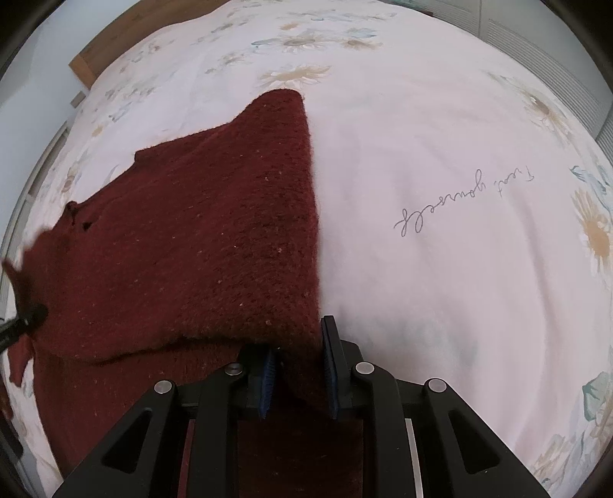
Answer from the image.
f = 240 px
Operator: Find the distance between the flowered bedsheet @ [440, 126] and the camera. Tell me briefly.
Robot: 138 mm, roughly.
Operator: How far does the camera sit from the sweater @ [199, 237]? Tell me briefly.
Robot: About 131 mm.
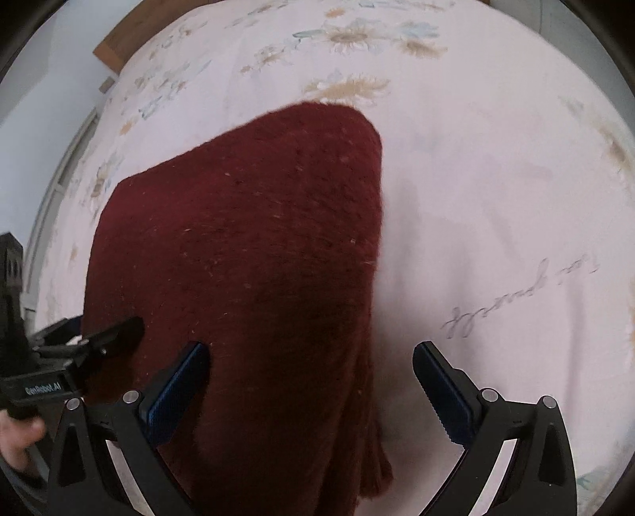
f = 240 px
Operator: Find the distance between point [418, 280] and the camera. Tell me briefly.
Robot: 127 mm, roughly.
Operator: How far does the camera sit from the bedsheet @ [496, 199]? Tell me briefly.
Robot: About 118 mm.
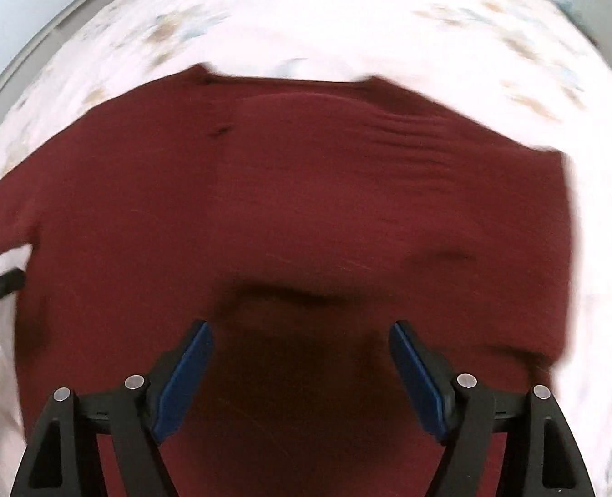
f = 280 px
Operator: Find the distance between point [121, 191] and the camera. Tell me briefly.
Robot: 192 mm, roughly.
Operator: How far does the camera sit from point [139, 346]? Tell me briefly.
Robot: About 160 mm.
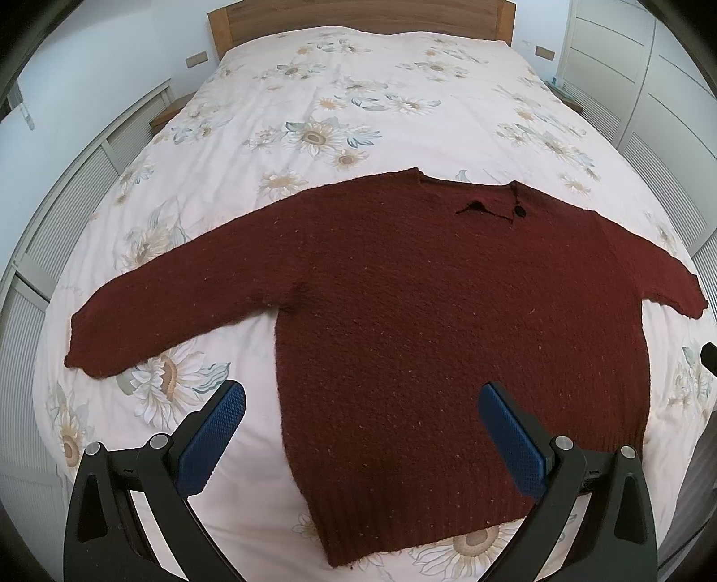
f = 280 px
Operator: Find the distance between the sweater @ [426, 323] and the camera. Tell me briefly.
Robot: 257 mm, roughly.
Operator: How far does the camera sit from the bed @ [358, 103]? Tell me briefly.
Robot: About 512 mm.
